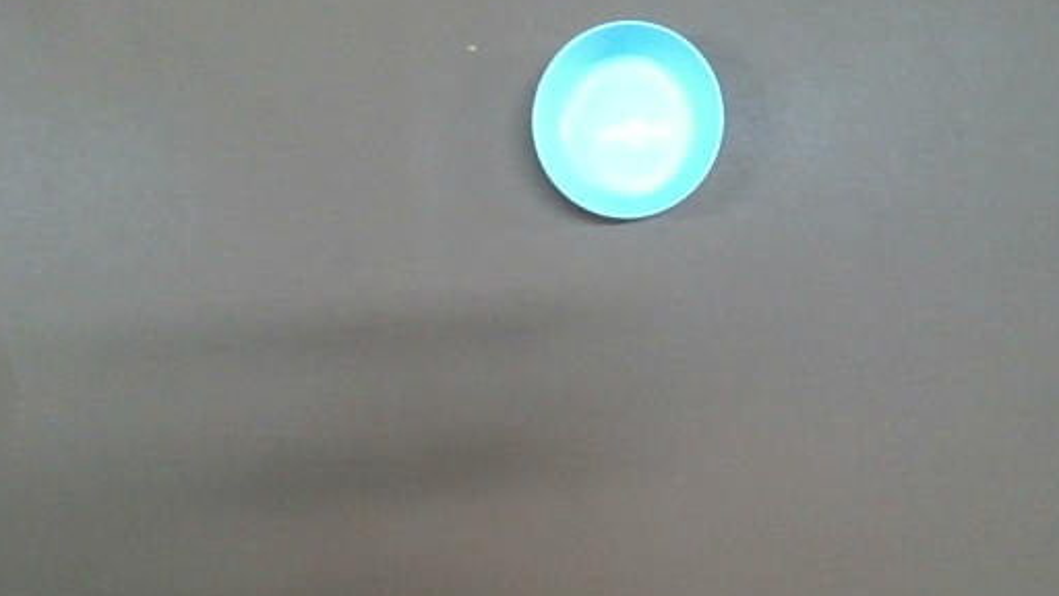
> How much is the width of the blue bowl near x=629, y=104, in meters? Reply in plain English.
The blue bowl near x=629, y=104 measures 0.124 meters across.
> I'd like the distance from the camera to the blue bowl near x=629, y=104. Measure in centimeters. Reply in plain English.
From the viewpoint of this photo, the blue bowl near x=629, y=104 is 53.5 centimeters away.
